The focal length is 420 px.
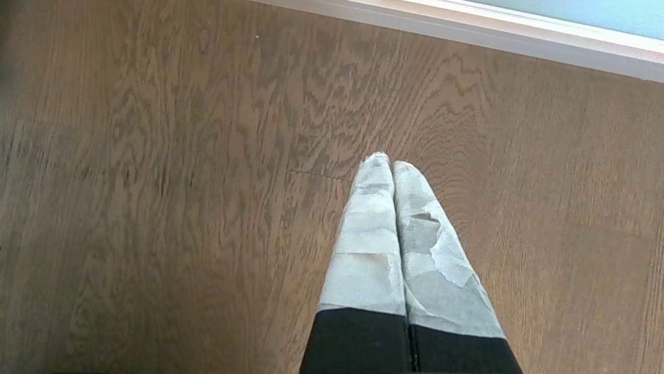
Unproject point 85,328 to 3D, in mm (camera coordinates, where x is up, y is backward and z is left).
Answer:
(-198, -596, 345)

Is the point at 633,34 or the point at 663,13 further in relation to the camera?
the point at 633,34

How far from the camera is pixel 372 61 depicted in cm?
58.2

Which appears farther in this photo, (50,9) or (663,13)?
(50,9)

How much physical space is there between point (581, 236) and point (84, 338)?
713 millimetres

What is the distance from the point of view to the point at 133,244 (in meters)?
0.593

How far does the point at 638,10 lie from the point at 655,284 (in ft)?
1.235

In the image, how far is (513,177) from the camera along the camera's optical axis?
0.572 m

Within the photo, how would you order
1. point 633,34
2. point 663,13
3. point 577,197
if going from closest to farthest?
point 663,13, point 633,34, point 577,197

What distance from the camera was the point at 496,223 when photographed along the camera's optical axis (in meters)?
0.574

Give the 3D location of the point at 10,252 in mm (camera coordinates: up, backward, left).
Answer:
(-91, -599, 447)

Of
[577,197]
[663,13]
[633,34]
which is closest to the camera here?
[663,13]

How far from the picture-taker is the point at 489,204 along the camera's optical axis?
574 mm

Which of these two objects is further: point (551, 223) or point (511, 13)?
point (551, 223)

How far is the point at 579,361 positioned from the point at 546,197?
0.786 ft

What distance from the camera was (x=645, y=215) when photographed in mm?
567

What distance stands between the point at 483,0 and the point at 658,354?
1.788 ft

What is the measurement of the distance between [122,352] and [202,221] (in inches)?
8.57

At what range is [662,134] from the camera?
56.5 centimetres

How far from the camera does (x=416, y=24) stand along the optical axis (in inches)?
22.16

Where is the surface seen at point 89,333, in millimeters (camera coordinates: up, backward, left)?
(-205, -596, 339)

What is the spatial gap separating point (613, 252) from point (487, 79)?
0.990ft

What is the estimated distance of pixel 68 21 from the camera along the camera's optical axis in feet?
1.963
